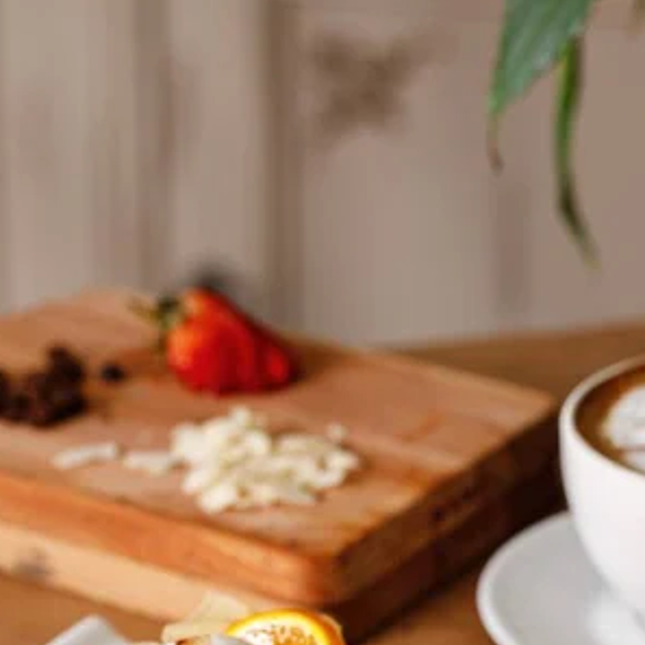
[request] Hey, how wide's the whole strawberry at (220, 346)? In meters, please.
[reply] Just about 0.030 meters.
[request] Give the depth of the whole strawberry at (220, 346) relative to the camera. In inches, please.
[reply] About 37.2 inches from the camera.
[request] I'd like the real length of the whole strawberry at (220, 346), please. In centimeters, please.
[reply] 5.3 centimeters end to end.
